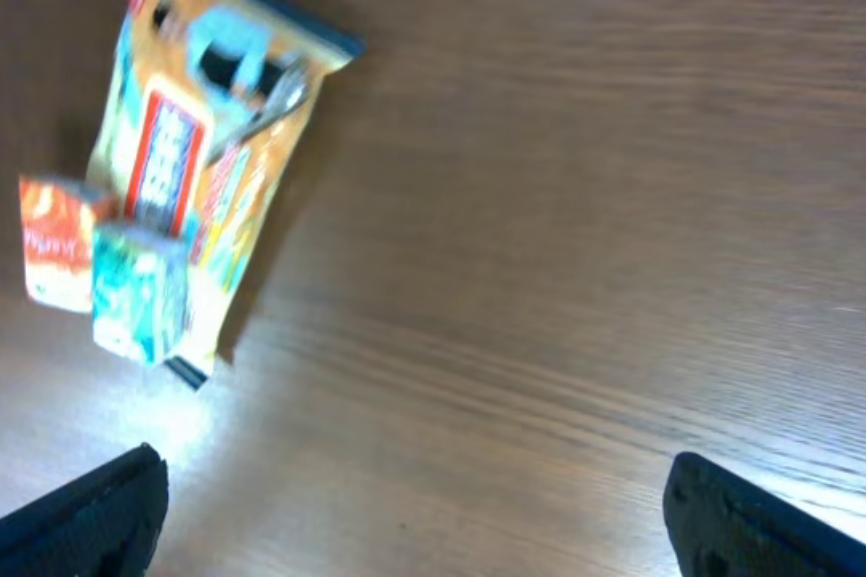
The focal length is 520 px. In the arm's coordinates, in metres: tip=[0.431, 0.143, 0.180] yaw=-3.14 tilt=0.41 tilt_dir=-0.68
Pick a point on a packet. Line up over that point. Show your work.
Packet: at (223, 63)
Spot straight below the gripper: (531, 296)
Error right in the image ~ -0.151 m
Error up in the image ~ 0.116 m
Image right, in the arm's axes = (cos(yaw), sin(yaw)) = (cos(-3.14), sin(-3.14)) = (-1.000, -0.002)
Image up, in the arm's axes = (-sin(yaw), cos(yaw)) = (0.002, -1.000)
Move = error right * image right + error up * image up = -0.151 * (-1.000, -0.002) + 0.116 * (0.002, -1.000) = (0.151, -0.116) m
Target = tip + move = (0.431, 0.143) + (0.151, -0.116) = (0.582, 0.027) m
Distance to move = sqrt(0.151**2 + (-0.116)**2) = 0.190 m
Lined up already (within 0.02 m)? 0.190 >= 0.02, so no
